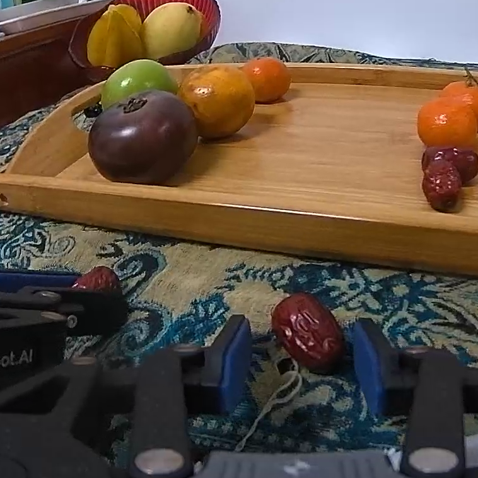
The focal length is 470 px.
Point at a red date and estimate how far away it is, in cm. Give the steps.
Location: (305, 328)
Opposite edges: (279, 302), (337, 361)
Apparent size = sqrt((337 - 279)^2 + (361 - 302)^2) = 83 px
True size: about 3.0 cm
Depth = focal length * true size / apparent size = 470 * 3.0 / 83 = 17.0 cm
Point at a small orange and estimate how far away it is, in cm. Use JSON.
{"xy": [267, 74], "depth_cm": 36.2}
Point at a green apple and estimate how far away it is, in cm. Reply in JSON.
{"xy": [144, 74], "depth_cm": 30.5}
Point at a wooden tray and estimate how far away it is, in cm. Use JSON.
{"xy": [323, 174], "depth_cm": 26.1}
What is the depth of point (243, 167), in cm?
27.4
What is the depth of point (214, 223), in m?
0.21
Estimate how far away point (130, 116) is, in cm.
24.5
